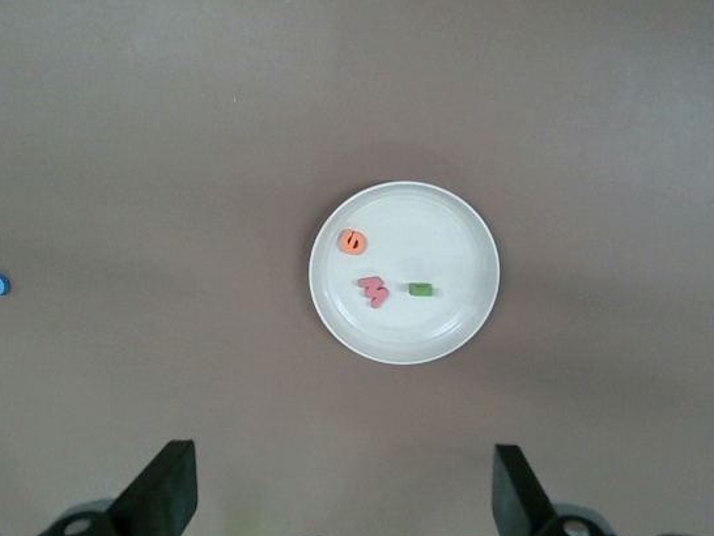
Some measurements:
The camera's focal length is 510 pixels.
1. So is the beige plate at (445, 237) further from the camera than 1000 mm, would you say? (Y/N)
N
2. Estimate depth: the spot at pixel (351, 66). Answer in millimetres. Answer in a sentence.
It's 497 mm away.
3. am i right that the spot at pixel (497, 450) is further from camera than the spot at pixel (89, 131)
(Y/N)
N
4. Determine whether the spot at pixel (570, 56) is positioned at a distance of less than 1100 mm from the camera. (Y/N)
Y
